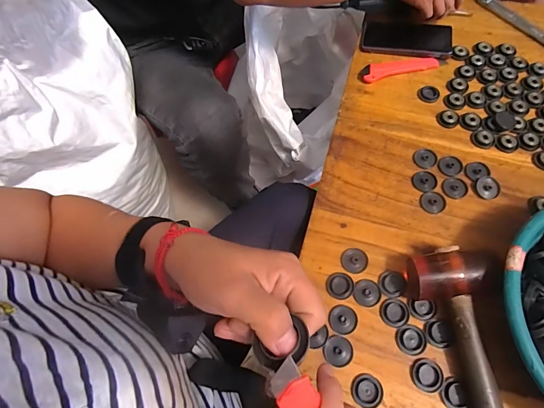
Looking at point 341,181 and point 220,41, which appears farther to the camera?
point 220,41

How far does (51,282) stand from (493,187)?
0.520 metres

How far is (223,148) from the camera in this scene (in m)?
0.576

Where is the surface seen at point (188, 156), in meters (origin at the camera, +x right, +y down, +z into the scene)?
(-0.136, -0.081, 0.599)

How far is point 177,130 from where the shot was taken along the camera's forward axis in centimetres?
57.4

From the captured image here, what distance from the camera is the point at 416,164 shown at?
0.511m

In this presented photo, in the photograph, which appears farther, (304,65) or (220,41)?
(304,65)

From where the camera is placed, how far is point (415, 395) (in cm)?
40.1

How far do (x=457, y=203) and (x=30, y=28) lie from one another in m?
0.639

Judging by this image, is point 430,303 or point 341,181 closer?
point 430,303

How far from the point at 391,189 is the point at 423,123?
0.444 ft

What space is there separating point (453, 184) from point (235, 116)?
1.151ft

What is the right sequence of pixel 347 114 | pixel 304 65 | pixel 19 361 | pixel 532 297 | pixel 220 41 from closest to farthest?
1. pixel 19 361
2. pixel 532 297
3. pixel 347 114
4. pixel 220 41
5. pixel 304 65

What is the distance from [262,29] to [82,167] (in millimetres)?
432

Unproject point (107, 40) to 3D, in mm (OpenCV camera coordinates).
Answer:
(-276, -280, 609)

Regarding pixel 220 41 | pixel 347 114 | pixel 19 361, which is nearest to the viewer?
pixel 19 361

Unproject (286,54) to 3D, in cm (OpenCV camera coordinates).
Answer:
(4.0, -39.2, 89.0)

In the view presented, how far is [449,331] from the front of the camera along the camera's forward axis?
41.2 cm

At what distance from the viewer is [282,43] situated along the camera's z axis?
86.1cm

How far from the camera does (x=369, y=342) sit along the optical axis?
0.427 metres

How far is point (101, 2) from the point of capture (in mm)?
717

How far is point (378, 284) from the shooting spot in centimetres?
44.8

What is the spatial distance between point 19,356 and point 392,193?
0.436 m
